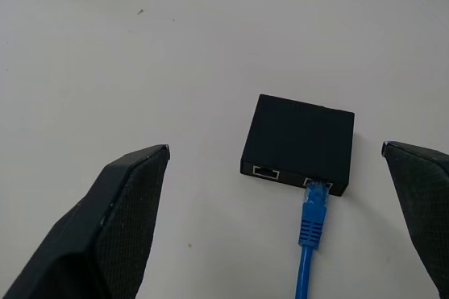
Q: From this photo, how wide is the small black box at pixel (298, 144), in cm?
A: about 5.2 centimeters
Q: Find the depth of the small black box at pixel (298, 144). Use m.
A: about 0.162 meters
